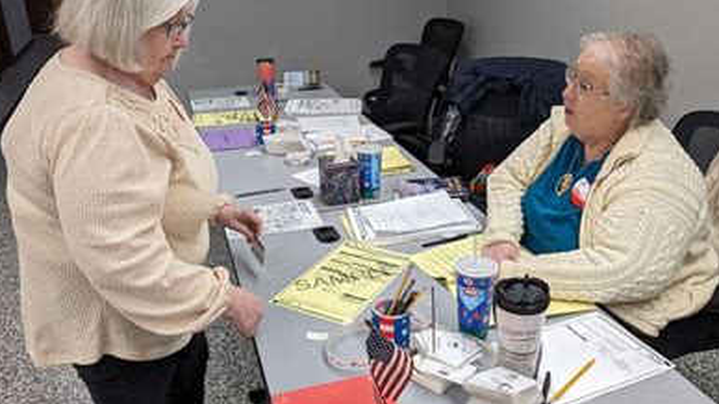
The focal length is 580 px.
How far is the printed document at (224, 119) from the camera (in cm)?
265.0
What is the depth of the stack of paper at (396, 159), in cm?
210.4
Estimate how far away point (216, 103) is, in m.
2.908
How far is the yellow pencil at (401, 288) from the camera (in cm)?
108.8
